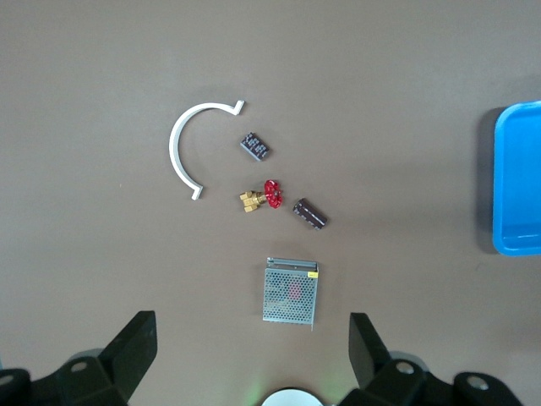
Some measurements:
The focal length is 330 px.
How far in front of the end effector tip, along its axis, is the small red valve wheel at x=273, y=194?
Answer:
417 millimeters
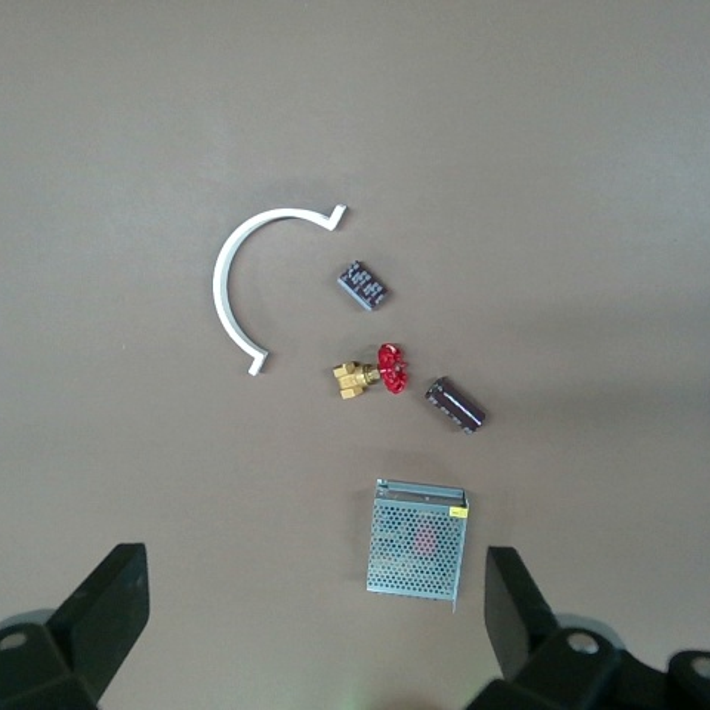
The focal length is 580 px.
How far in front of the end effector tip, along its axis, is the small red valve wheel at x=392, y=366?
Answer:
414 millimeters
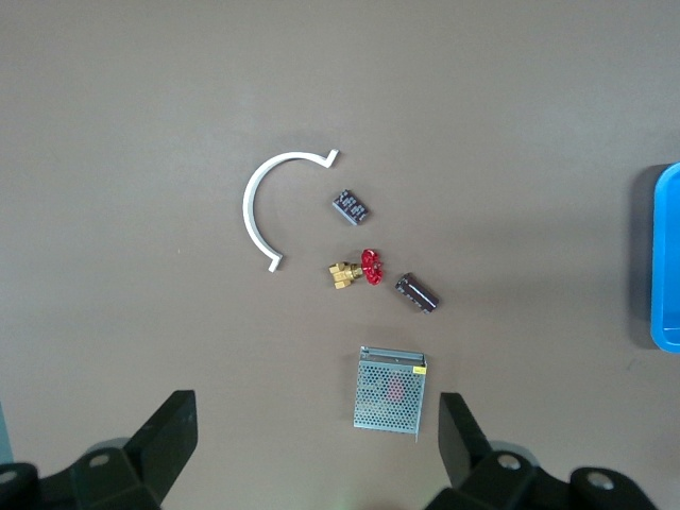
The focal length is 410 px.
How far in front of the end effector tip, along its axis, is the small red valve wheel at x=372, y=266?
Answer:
414 millimeters
